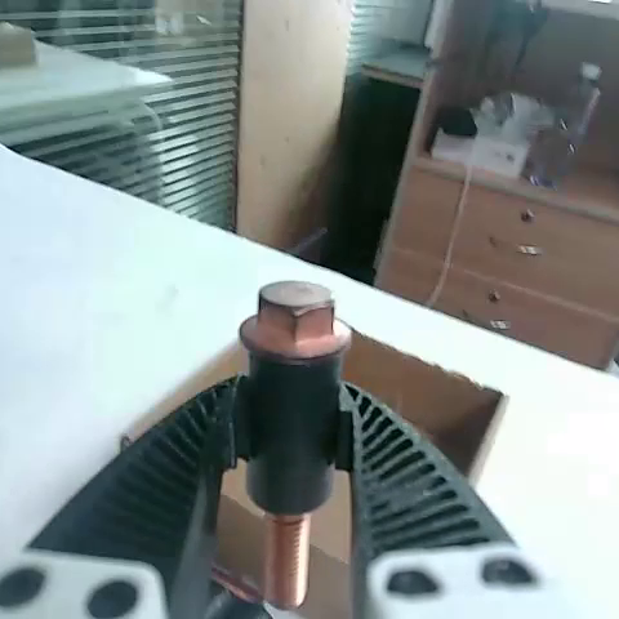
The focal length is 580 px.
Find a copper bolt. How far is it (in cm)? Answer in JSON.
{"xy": [289, 531], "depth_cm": 14.1}
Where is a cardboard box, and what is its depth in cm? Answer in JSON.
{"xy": [455, 412], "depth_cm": 36.0}
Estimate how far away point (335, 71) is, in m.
1.349
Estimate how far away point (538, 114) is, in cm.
115.9
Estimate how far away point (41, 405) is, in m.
0.348
